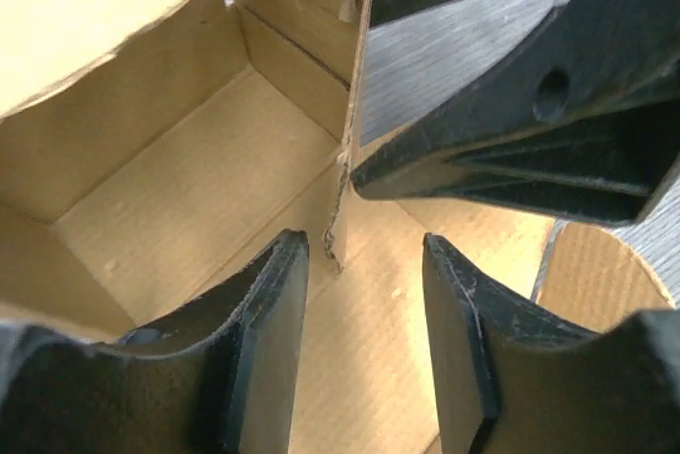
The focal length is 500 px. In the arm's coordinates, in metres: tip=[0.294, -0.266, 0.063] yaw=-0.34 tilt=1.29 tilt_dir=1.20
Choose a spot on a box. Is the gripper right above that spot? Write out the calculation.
Box: at (96, 176)
Where the gripper would land: (352, 280)
Offset right in the image ≈ -0.100 m
Offset up in the image ≈ 0.036 m
Image right, in the arm's axes = (cos(yaw), sin(yaw)) = (cos(-0.34), sin(-0.34)) = (0.943, -0.333)
Image up, in the arm's axes = (-sin(yaw), cos(yaw)) = (0.333, 0.943)
Move = offset right · image right + offset up · image up = -0.100 · (0.943, -0.333) + 0.036 · (0.333, 0.943) = (-0.082, 0.067) m
Goal = tip + move = (0.294, -0.266) + (-0.082, 0.067) = (0.212, -0.199) m
Distance to move = √((-0.082)² + 0.067²) = 0.106 m
Lined up (within 0.02 m)? 0.106 ≥ 0.02, so no
